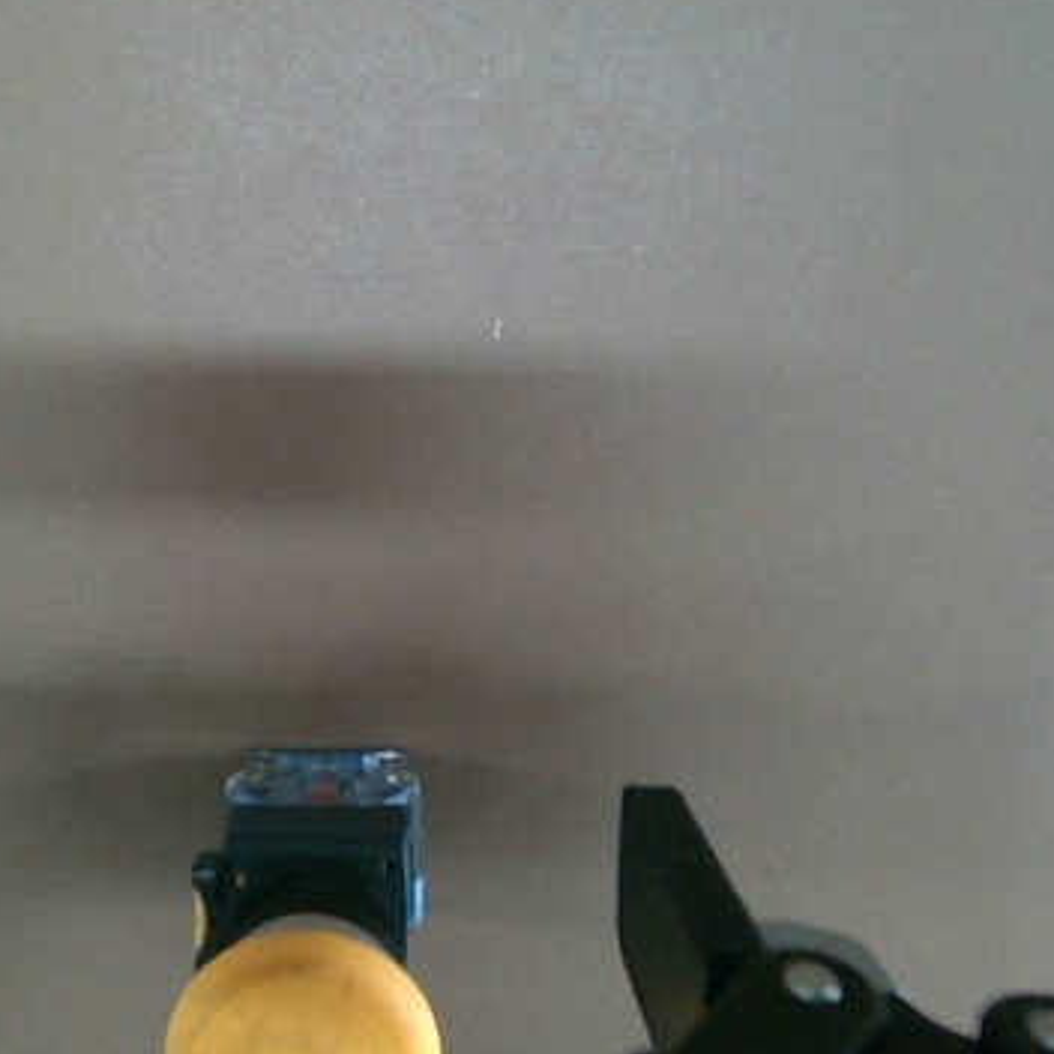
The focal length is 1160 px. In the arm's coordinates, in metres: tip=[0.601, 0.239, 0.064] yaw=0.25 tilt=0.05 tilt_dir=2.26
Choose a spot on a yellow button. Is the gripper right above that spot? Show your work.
Yellow button: pixel (294, 1019)
Spot straight below the gripper: (317, 665)
Error right in the image ~ 0.001 m
Error up in the image ~ -0.026 m
Image right, in the arm's axes = (cos(yaw), sin(yaw)) = (cos(0.25), sin(0.25)) = (0.969, 0.247)
Image up, in the arm's axes = (-sin(yaw), cos(yaw)) = (-0.247, 0.969)
Move = error right * image right + error up * image up = 0.001 * (0.969, 0.247) + (-0.026) * (-0.247, 0.969) = (0.007, -0.025) m
New position = tip + move = (0.601, 0.239) + (0.007, -0.025) = (0.608, 0.214) m
Distance to move = sqrt(0.007**2 + (-0.025)**2) = 0.026 m
Lined up (within 0.02 m)? 0.026 >= 0.02, so no
